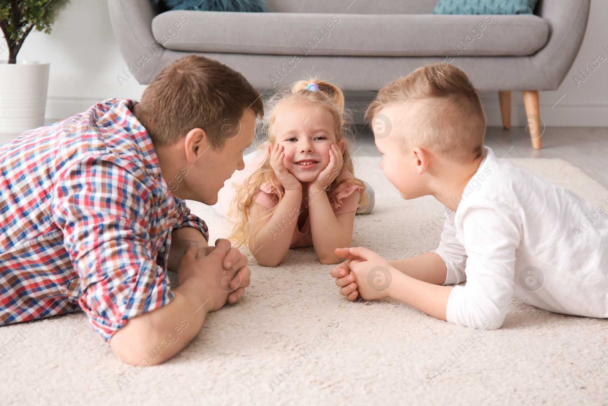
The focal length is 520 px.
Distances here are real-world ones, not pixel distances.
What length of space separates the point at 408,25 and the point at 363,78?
28cm

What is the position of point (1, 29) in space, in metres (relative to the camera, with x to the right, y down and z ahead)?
(-1.47, -0.85, 2.54)

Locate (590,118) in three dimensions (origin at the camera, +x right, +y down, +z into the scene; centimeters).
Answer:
(165, -48, 299)

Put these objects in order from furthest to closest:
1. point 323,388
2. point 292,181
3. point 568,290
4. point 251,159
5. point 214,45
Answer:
1. point 214,45
2. point 251,159
3. point 292,181
4. point 568,290
5. point 323,388

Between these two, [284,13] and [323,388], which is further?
[284,13]

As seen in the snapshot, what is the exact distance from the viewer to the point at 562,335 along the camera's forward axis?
824 millimetres

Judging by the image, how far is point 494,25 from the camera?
215 centimetres

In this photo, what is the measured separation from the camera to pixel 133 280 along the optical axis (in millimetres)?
693

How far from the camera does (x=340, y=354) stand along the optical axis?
2.49 ft

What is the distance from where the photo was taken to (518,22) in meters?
2.16

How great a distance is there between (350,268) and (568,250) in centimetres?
36

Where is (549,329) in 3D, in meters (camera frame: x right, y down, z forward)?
(0.40, 0.21, 0.85)

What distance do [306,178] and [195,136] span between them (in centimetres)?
40

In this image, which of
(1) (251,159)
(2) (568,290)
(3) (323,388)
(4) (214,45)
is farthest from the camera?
(4) (214,45)

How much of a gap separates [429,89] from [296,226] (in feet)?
1.78

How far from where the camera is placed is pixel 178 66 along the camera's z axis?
87 centimetres

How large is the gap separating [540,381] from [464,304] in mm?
163

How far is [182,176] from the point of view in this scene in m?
0.89

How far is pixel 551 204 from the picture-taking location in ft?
2.75

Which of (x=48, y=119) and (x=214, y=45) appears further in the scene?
(x=48, y=119)

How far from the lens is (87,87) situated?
9.80ft

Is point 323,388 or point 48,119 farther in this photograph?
point 48,119

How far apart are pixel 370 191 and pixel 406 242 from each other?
0.25 meters
